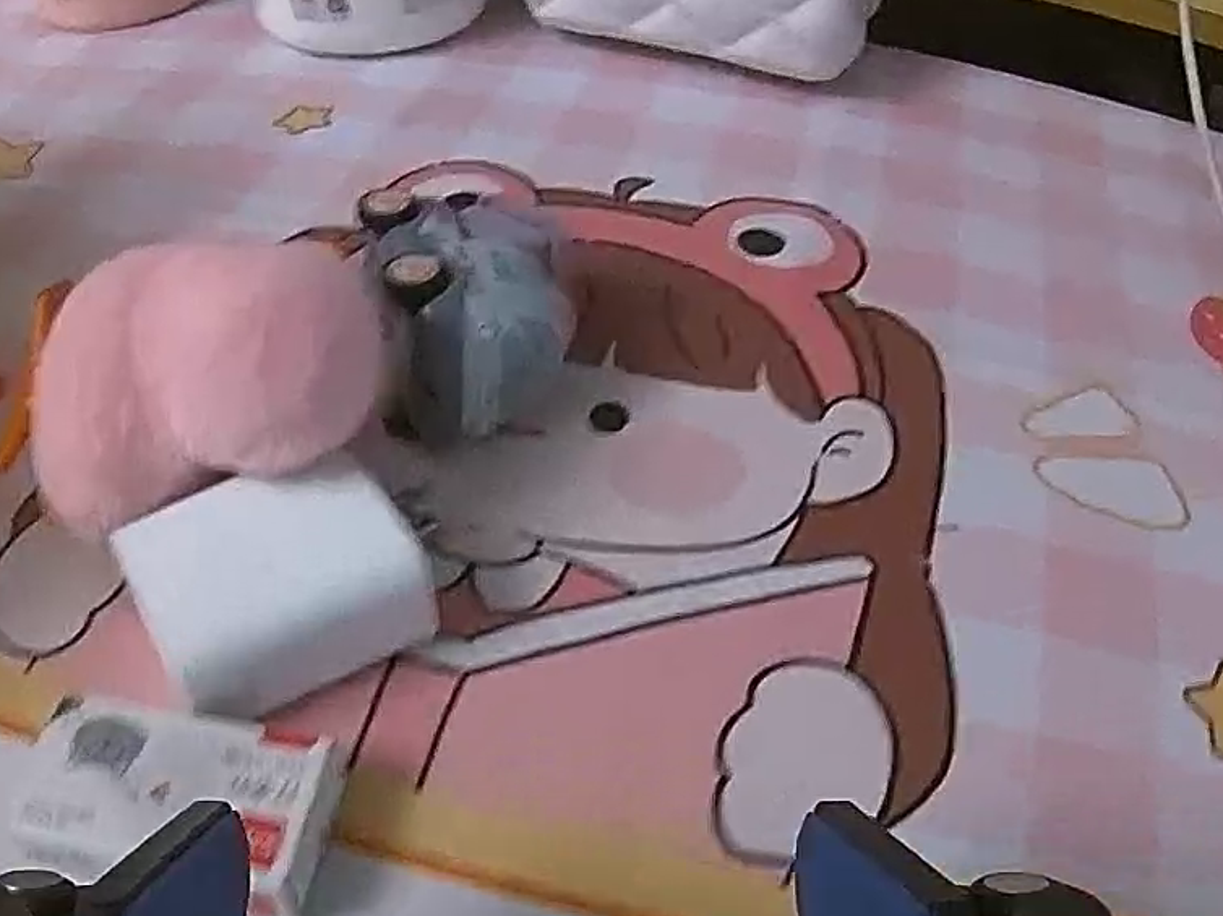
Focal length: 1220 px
Reading the picture as a north-up map, is the pink fluffy pouch further south than the white charger block seen at (283, 603)?
Answer:
no
Of the two upright gridlines in a rule-of-thirds overlay, which one, right or left, is closer to the white charger block seen at (283, 603)?
Answer:
left
After spinning the image half a turn, is the pink fluffy pouch on the left-hand side?
Answer:
no
Hit the white charger block seen at (283, 603) from its right side, as seen in the image: would it move toward the picture's middle?
Answer:
no
If an object at the centre and the pink fluffy pouch were listed from left to right, would the pink fluffy pouch be listed after or before the centre object?
Answer:
before
